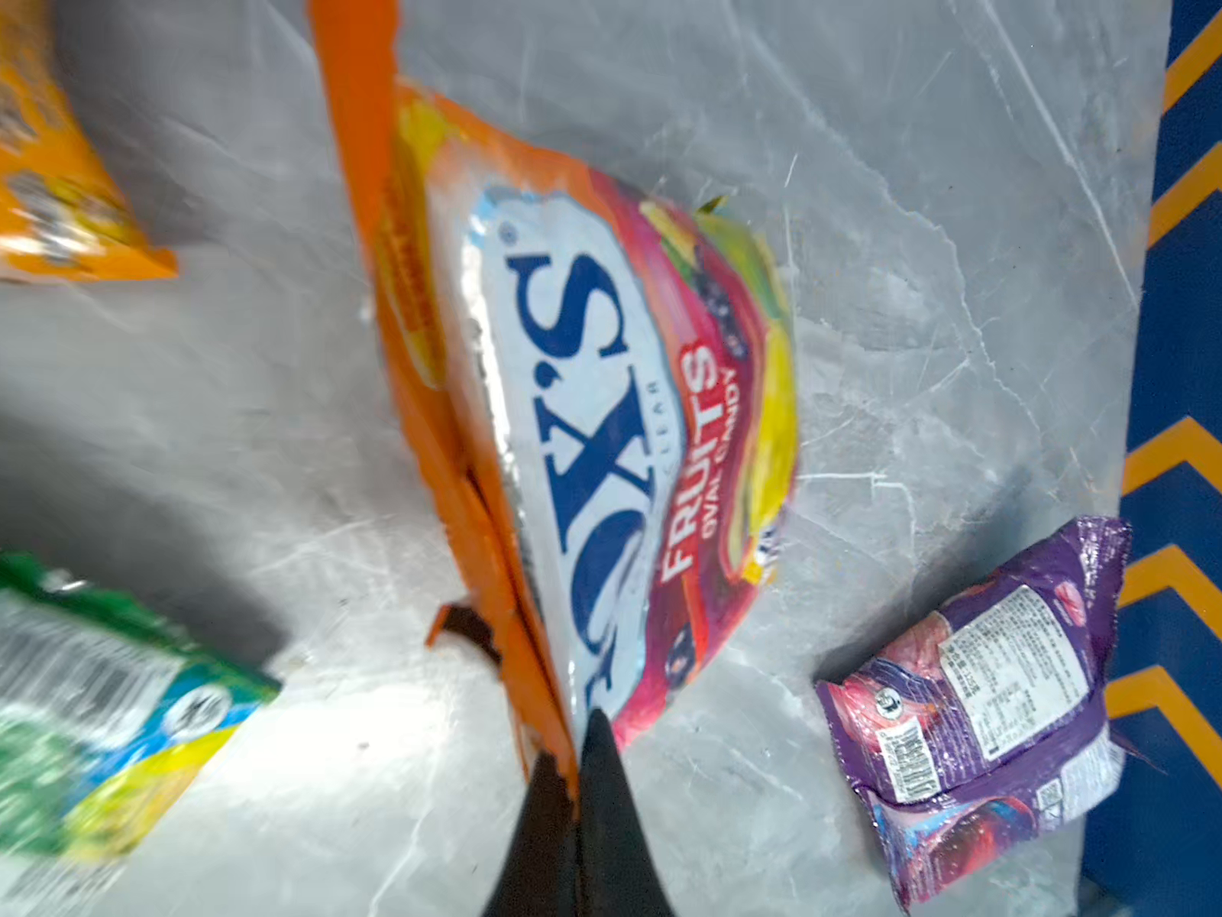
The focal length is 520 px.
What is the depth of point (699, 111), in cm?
17.5
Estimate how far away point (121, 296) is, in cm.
11.9
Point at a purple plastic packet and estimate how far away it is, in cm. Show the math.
Position in the image: (968, 720)
Edges: (951, 599), (1071, 820)
Apparent span = √((1071 - 951)² + (820 - 599)²) = 251 px
Real span ≈ 10.9 cm
Distance from the camera = focal length · real span / apparent span = 520 · 10.9 / 251 = 22.6 cm
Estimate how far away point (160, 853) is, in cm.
13.4
